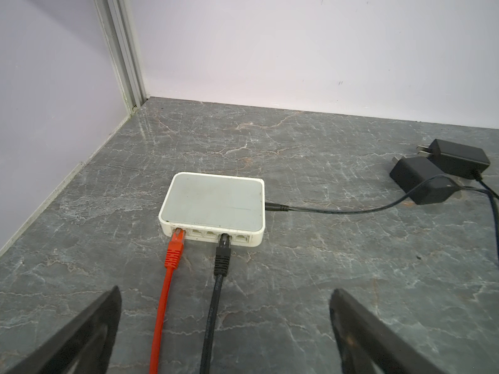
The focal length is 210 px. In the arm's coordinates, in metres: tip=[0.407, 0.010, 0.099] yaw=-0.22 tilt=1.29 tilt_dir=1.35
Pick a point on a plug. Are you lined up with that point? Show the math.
Plug: pixel (462, 160)
Spot straight below the gripper: (218, 353)
Gap right in the picture ≈ 0.301 m
Gap up in the picture ≈ 0.169 m
Picture right, in the arm's axes = (cos(yaw), sin(yaw)) = (cos(-0.22), sin(-0.22)) = (0.976, -0.218)
Picture up, in the arm's axes = (-sin(yaw), cos(yaw)) = (0.218, 0.976)
Move = gap right × picture right + gap up × picture up = 0.301 × (0.976, -0.218) + 0.169 × (0.218, 0.976) = (0.331, 0.099) m
Goal = tip + move = (0.407, 0.010) + (0.331, 0.099) = (0.738, 0.109) m
Length of the move = √(0.331² + 0.099²) = 0.345 m
Lined up (within 0.02 m)? 0.345 ≥ 0.02, so no
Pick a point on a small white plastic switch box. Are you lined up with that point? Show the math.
Small white plastic switch box: pixel (212, 205)
Spot straight below the gripper: (218, 353)
Gap right in the picture ≈ -0.004 m
Gap up in the picture ≈ 0.110 m
Picture right, in the arm's axes = (cos(yaw), sin(yaw)) = (cos(-0.22), sin(-0.22)) = (0.976, -0.218)
Picture up, in the arm's axes = (-sin(yaw), cos(yaw)) = (0.218, 0.976)
Move = gap right × picture right + gap up × picture up = -0.004 × (0.976, -0.218) + 0.110 × (0.218, 0.976) = (0.020, 0.108) m
Goal = tip + move = (0.407, 0.010) + (0.020, 0.108) = (0.427, 0.118) m
Length of the move = √(0.020² + 0.108²) = 0.110 m
Lined up (within 0.02 m)? 0.110 ≥ 0.02, so no
